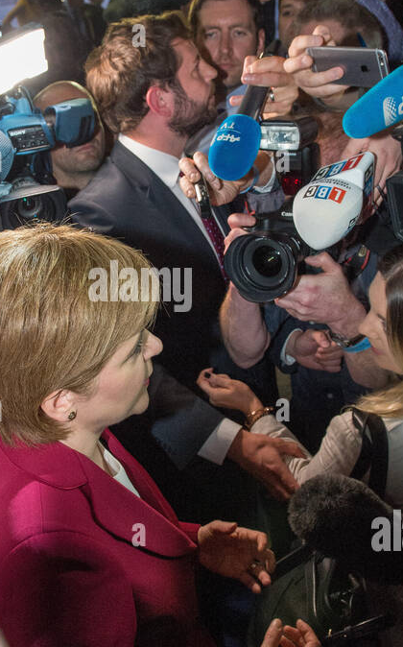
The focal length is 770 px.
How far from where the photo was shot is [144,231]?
6.52 ft

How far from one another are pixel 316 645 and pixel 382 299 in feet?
2.14

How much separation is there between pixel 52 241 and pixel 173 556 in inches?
22.5

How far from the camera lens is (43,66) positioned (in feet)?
6.54

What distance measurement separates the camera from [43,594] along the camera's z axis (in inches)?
41.8

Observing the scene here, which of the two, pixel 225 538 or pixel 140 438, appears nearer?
pixel 225 538

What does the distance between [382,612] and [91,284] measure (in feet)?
2.92

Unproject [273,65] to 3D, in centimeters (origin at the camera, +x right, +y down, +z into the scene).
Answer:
(15, -53, 160)

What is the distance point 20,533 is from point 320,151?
3.47 feet

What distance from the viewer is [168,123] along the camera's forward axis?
2.03 m

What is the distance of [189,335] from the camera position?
2037mm

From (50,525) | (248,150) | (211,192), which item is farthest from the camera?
(211,192)

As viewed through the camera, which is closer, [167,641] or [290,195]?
[167,641]

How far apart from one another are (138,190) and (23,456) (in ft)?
3.32

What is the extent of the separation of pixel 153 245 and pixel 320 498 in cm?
83

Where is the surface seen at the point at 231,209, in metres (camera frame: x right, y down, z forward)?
(0.08, -0.30, 2.07)

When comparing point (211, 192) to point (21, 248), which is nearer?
point (21, 248)

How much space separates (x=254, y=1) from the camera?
304 centimetres

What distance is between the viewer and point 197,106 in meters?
2.05

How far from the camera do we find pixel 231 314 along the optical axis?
1.87 meters

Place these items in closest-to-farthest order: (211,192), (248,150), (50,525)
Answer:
1. (50,525)
2. (248,150)
3. (211,192)

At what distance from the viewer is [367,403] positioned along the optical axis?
1503 mm

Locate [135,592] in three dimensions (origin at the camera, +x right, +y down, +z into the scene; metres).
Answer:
(-0.10, 0.42, 1.21)
